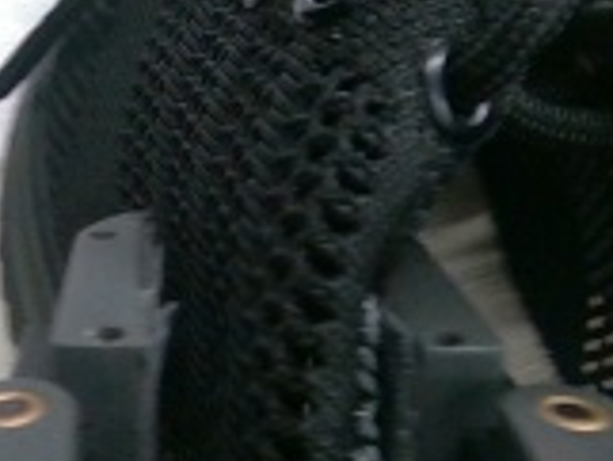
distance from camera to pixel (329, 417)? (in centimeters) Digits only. 8.9
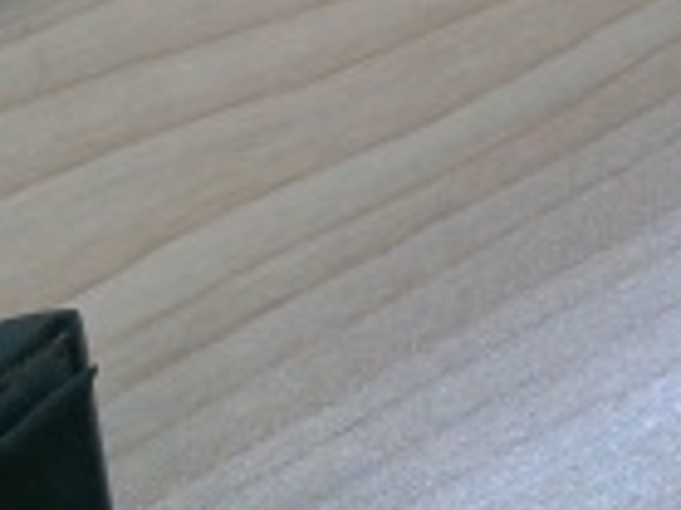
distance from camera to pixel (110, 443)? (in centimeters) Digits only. 12.5
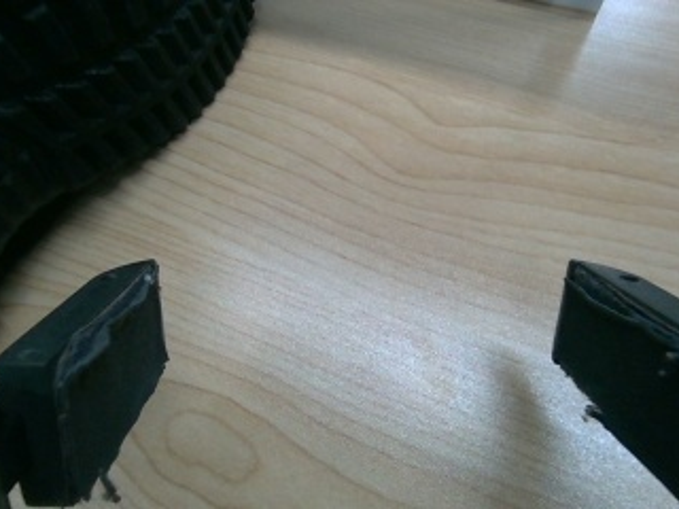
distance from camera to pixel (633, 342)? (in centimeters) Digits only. 7.2
